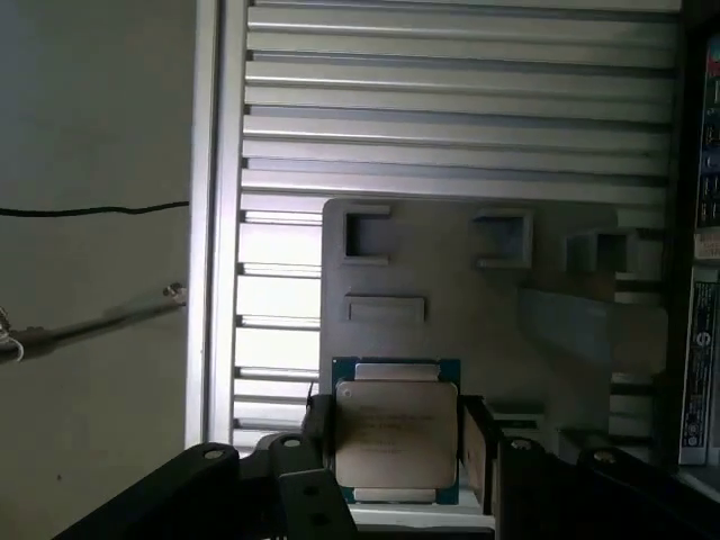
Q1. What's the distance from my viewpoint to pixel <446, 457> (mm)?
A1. About 155 mm.

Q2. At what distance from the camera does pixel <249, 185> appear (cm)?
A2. About 33.4 cm.

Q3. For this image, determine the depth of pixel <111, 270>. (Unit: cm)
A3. About 117.9 cm.

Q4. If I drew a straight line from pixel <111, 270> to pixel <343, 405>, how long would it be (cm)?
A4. About 121.8 cm.

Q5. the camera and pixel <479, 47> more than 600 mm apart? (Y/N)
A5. N.

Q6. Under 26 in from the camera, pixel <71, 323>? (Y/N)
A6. N.

